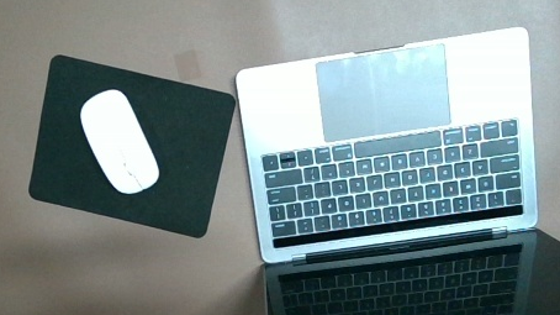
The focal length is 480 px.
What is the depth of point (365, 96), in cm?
50.0
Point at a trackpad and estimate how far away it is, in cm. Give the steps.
Position in the image: (391, 90)
Edge pixels: (320, 101), (447, 83)
Size in pixels = sqrt((447 - 320)^2 + (101 - 83)^2) = 128 px
Real size: about 13.2 cm
Depth = focal length * real size / size in pixels = 480 * 13.2 / 128 = 49.5 cm
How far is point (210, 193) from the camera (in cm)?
52.9
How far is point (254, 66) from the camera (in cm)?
50.6
